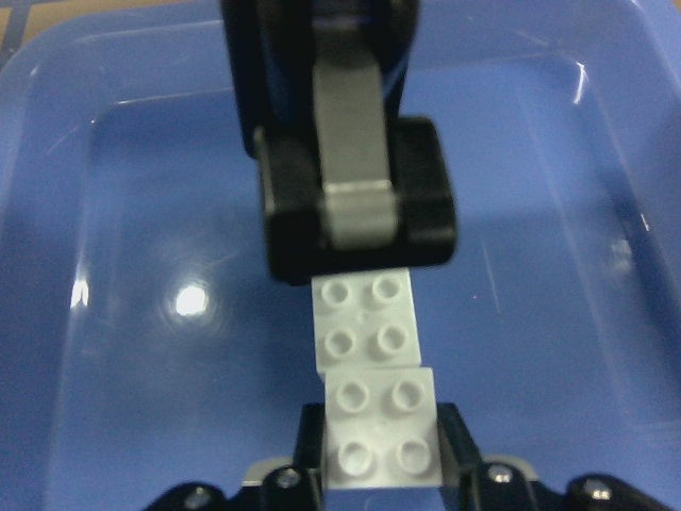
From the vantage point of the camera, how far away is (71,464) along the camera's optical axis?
0.530ft

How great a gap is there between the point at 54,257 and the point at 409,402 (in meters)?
0.140

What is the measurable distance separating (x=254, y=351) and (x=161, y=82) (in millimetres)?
125

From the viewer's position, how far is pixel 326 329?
0.152 metres

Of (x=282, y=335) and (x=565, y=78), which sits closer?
(x=282, y=335)

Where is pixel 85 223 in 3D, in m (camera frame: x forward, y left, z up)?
(0.198, 0.103, 0.013)

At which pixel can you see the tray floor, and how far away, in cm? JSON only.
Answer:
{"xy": [160, 235], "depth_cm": 19.4}

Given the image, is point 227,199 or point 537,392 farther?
point 227,199

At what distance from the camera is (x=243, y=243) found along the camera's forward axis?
19.1 centimetres

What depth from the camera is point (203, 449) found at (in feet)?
0.529

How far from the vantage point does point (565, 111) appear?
20.8 centimetres

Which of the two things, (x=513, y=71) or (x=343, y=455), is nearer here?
(x=343, y=455)

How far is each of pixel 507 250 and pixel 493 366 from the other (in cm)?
4.4

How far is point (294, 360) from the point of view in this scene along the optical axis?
0.563 feet

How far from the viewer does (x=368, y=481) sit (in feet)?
0.443

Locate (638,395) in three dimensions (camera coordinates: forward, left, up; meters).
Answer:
(0.161, -0.097, -0.046)

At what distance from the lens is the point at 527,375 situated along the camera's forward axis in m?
0.166

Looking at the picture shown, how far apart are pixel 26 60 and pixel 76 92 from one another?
21 mm
